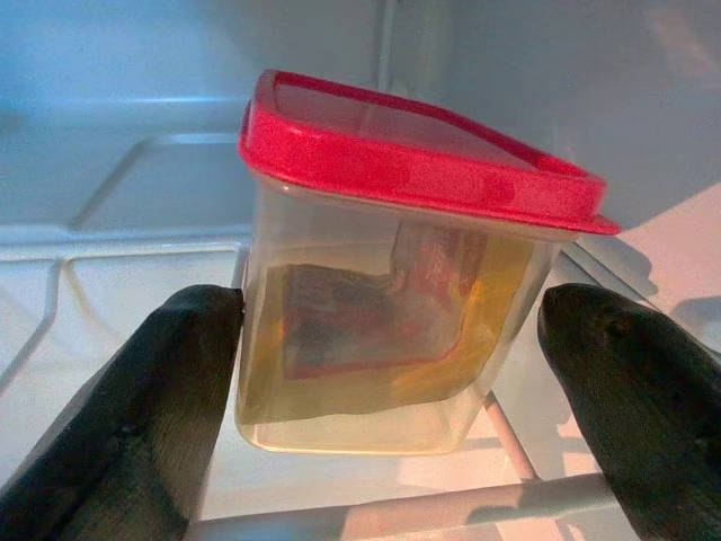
**Any idea how far the spot at (156, 411) is from the spot at (217, 334)? Answer in cm.**
2.4

**does the spot at (145, 410) sit further than 15 centimeters away from the lens**
no

**Check whether the distance from the camera to the spot at (217, 334) is below 10 centimeters.**
yes

**Given 4 centimeters, is the spot at (595, 338) nearer the camera than that?**
no

**Say whether the spot at (153, 313) is located less than 20 centimeters from the camera that shot this.**
yes

